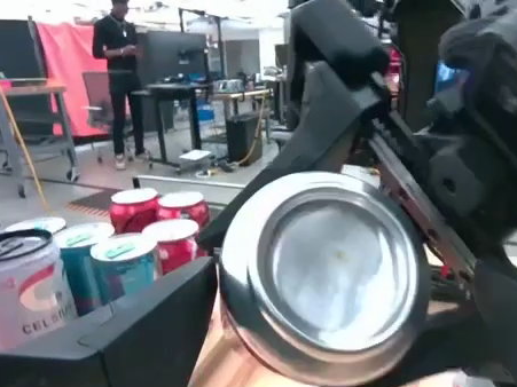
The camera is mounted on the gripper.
Prompt: Compute the lateral displacement of the blue canned beverage located at (127, 267) from the center of the fingertips.
Response: left by 16.0 centimeters

Prompt: What's the horizontal offset of the can located at (13, 262) from the tool tip in this view?
Response: left by 21.9 centimeters

Prompt: What is the distance between the camera and the can located at (13, 262)?
Response: approx. 25.6 centimeters

Prompt: Estimate how far from the lens the blue canned beverage located at (127, 267) is.
Response: approx. 29.8 centimeters

